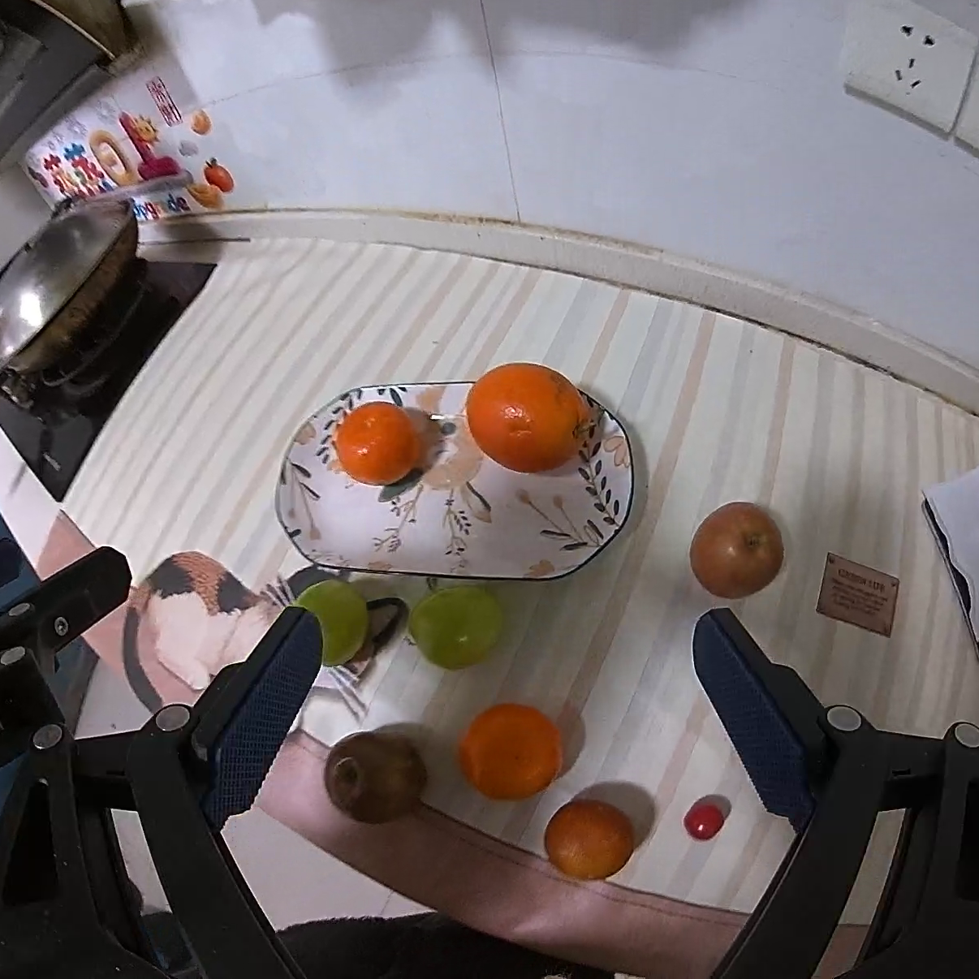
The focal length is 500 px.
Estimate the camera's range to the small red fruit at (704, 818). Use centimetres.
Roughly 24.4cm.
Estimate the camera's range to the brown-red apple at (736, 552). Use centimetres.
Roughly 27.9cm.
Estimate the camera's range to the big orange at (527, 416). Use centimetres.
Roughly 31.7cm.
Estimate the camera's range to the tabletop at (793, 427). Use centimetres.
Roughly 37.0cm.
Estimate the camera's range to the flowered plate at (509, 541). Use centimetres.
Roughly 35.3cm.
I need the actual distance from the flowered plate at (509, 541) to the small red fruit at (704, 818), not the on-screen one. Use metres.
About 0.237m.
